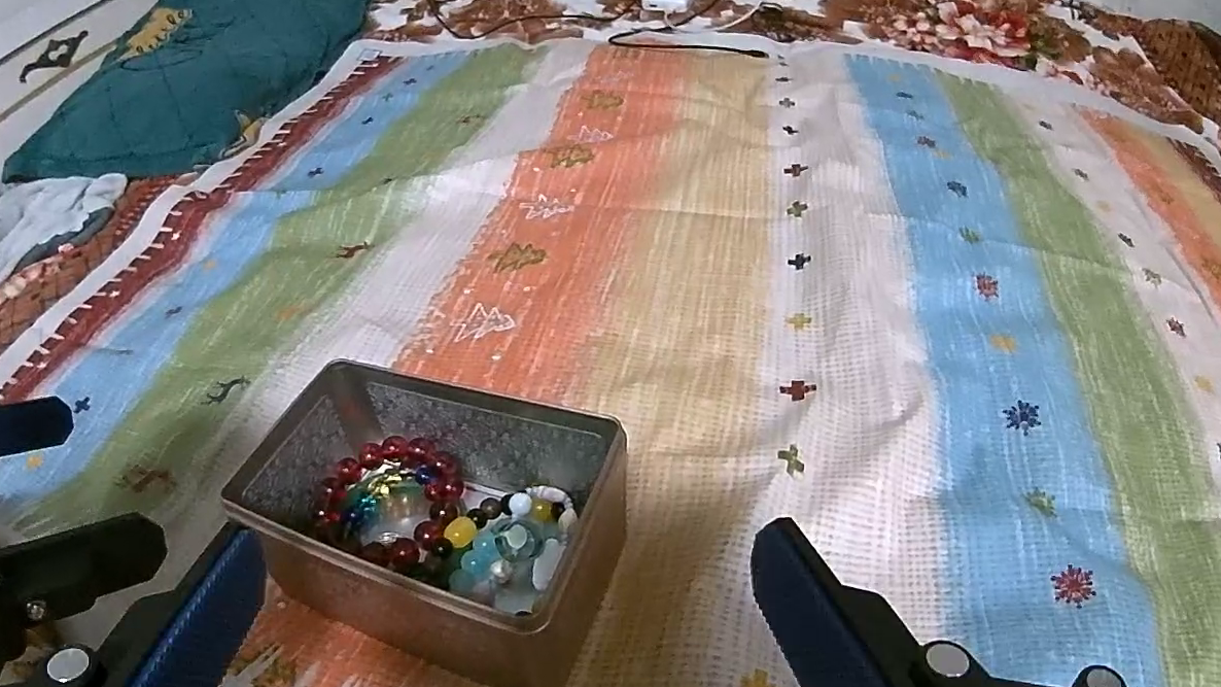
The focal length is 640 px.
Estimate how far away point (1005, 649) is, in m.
0.180
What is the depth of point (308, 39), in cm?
84.5
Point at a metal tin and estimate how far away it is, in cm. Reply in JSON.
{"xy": [511, 444], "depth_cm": 27.1}
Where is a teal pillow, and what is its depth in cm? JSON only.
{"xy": [237, 39], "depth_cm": 79.2}
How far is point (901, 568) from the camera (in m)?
0.223
